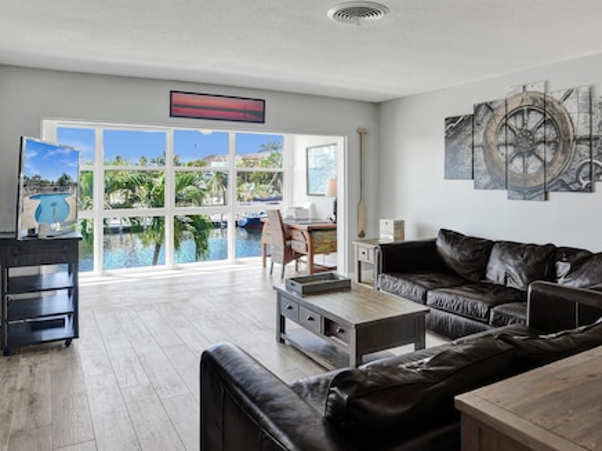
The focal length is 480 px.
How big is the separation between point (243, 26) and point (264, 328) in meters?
2.50

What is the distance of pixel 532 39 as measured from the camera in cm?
342

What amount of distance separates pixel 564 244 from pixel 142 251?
545 cm

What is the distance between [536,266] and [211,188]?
191 inches

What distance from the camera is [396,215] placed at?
6130 mm

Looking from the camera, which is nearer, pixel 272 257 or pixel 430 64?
pixel 430 64

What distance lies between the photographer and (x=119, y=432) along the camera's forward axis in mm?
2610

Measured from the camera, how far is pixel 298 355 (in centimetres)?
364

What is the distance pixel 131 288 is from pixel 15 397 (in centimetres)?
288

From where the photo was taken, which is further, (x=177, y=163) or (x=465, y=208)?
(x=177, y=163)

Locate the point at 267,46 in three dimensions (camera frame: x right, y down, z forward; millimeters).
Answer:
(-263, -1410, 3673)

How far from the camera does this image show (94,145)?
6596mm

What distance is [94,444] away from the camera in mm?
2498

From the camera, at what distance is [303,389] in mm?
2055

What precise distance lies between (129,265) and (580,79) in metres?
6.07

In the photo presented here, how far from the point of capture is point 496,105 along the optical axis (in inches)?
184

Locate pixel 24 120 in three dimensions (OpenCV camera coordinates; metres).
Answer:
(-2.55, -0.98, 4.45)

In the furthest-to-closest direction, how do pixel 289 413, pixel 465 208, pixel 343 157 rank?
pixel 343 157 → pixel 465 208 → pixel 289 413

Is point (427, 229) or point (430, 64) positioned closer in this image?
point (430, 64)

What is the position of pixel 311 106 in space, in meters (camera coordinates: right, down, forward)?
(0.13, -1.47, 5.81)

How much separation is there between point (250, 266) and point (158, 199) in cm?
168

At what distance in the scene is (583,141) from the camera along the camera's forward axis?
3.94m

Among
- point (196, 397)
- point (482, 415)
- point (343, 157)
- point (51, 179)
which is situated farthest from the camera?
point (343, 157)
